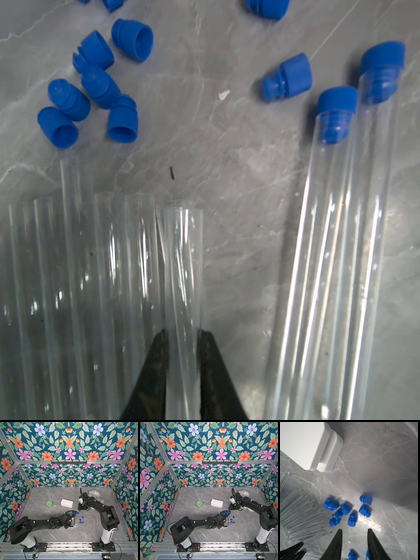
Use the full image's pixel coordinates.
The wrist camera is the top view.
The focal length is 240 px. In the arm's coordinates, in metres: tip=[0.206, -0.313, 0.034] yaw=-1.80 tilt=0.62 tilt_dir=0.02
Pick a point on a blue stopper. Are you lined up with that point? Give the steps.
Blue stopper: pixel (337, 104)
Spot straight below the gripper: (189, 343)
Offset right in the picture ≈ 0.065 m
Offset up in the picture ≈ 0.094 m
Picture right, in the arm's axes = (cos(yaw), sin(yaw)) = (cos(-1.80), sin(-1.80)) = (-0.227, -0.974)
Picture up, in the arm's axes = (-sin(yaw), cos(yaw)) = (0.974, -0.227)
Move = offset right * picture right + offset up * picture up = 0.065 * (-0.227, -0.974) + 0.094 * (0.974, -0.227) = (0.077, -0.085) m
New position = tip + move = (0.206, -0.313) + (0.077, -0.085) = (0.283, -0.398) m
Length of the move = sqrt(0.077^2 + (-0.085)^2) = 0.115 m
Lined up (within 0.02 m)? 0.115 >= 0.02, so no
